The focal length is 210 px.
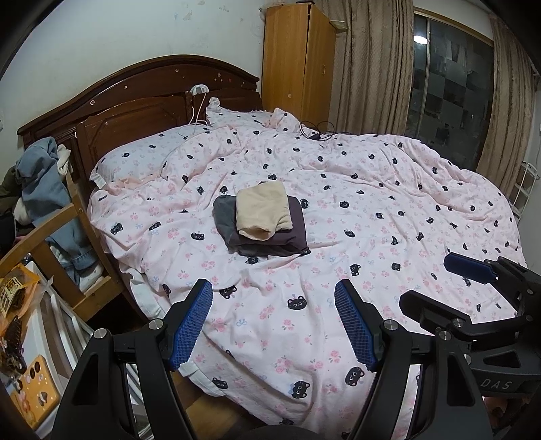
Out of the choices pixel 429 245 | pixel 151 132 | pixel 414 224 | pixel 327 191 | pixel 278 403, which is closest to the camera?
pixel 278 403

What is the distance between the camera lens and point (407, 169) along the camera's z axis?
77.8 centimetres

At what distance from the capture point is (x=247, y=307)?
32.8cm

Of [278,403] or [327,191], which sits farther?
[327,191]

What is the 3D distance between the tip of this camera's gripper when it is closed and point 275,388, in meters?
0.233

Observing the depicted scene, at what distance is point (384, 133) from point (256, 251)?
1.993 meters

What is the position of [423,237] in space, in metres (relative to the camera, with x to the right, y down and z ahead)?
(0.458, 0.026, 0.502)

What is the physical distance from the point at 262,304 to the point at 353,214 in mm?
399

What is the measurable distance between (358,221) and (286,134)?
2.113 ft

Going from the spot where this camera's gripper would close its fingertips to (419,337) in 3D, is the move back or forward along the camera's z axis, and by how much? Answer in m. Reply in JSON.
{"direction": "back", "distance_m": 0.068}

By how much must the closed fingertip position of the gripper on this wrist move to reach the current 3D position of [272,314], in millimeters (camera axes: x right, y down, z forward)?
(3, 102, 183)

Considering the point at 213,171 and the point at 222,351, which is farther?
the point at 213,171

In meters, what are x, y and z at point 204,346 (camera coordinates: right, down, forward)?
(-0.117, 0.206, 0.311)

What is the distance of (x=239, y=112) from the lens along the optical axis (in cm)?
124.1

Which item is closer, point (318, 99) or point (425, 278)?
point (425, 278)

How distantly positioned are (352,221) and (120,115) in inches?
44.76

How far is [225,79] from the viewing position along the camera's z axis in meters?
1.199

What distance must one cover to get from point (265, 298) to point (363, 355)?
0.285m

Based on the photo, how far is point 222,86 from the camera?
1.214m

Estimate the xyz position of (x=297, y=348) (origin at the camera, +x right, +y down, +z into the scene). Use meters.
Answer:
(0.040, 0.177, 0.270)

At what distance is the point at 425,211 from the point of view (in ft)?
2.085

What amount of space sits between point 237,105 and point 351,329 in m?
1.581

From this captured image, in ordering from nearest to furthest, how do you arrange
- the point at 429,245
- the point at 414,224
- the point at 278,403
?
1. the point at 278,403
2. the point at 429,245
3. the point at 414,224

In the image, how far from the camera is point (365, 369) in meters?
0.240

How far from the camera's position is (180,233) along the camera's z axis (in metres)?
0.425

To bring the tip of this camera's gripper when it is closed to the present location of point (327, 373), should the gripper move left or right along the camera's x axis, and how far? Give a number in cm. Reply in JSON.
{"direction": "right", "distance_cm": 8.3}

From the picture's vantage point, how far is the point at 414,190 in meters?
0.751
